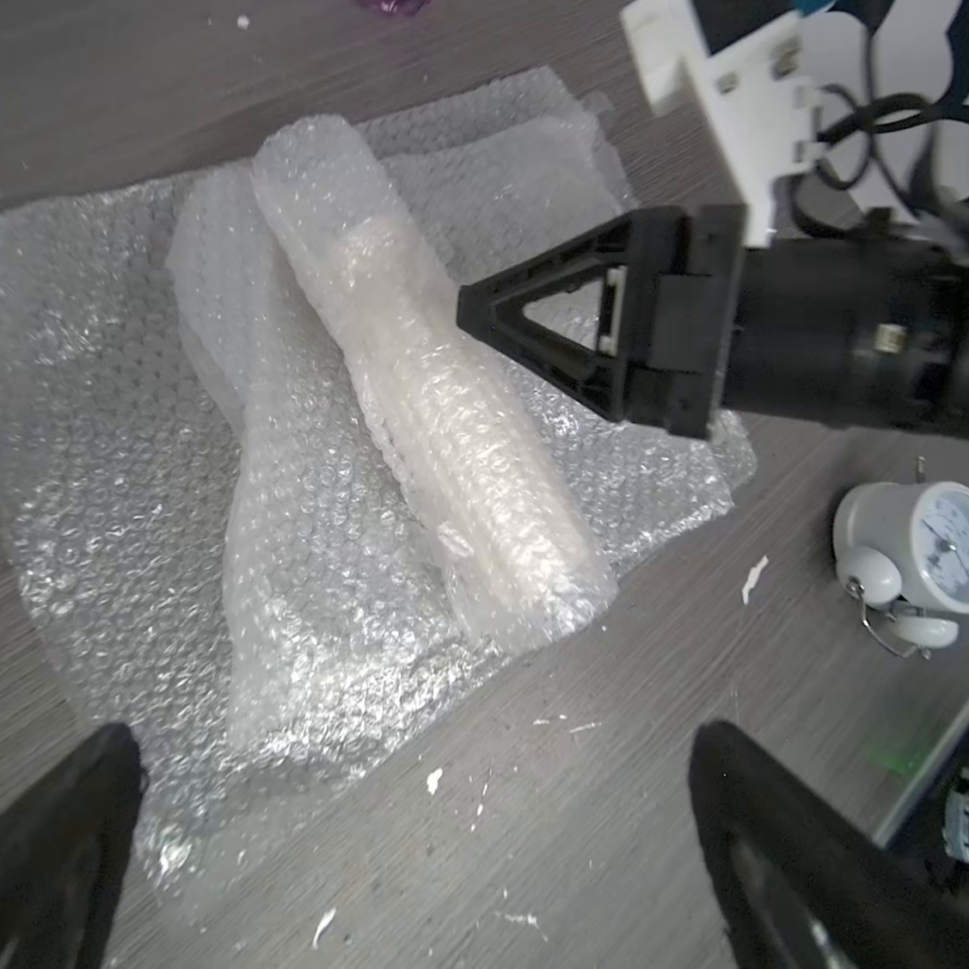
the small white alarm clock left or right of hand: Right
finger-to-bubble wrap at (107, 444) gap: 23.8 cm
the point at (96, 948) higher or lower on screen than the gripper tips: Lower
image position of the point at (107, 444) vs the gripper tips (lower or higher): Higher
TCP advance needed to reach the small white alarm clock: 22.0 cm
